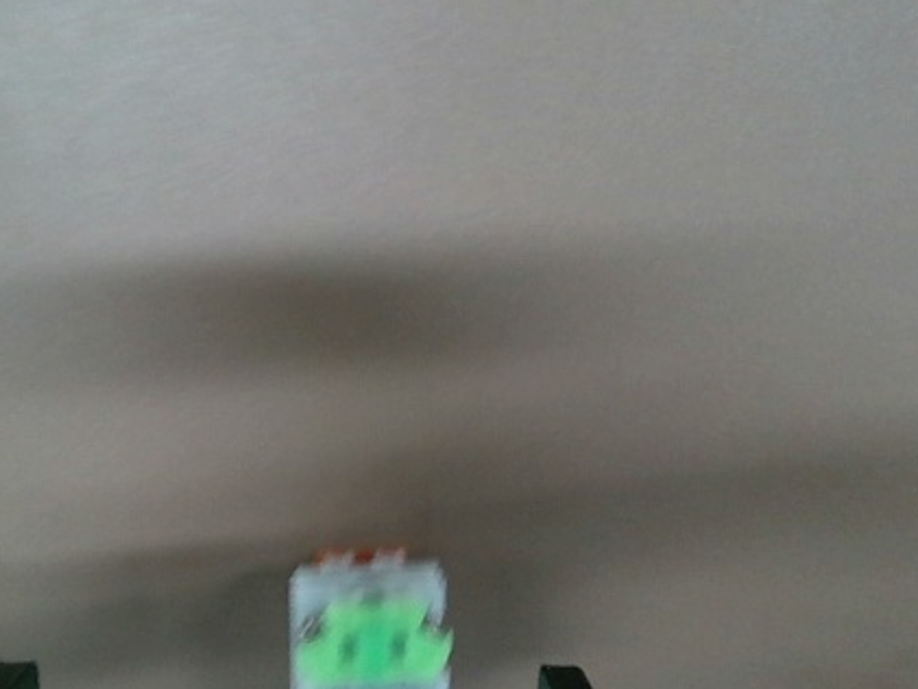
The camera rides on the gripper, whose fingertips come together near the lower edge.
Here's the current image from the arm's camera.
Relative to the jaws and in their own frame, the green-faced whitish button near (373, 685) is 0.7 in right, 0.8 in down and 1.7 in forward.
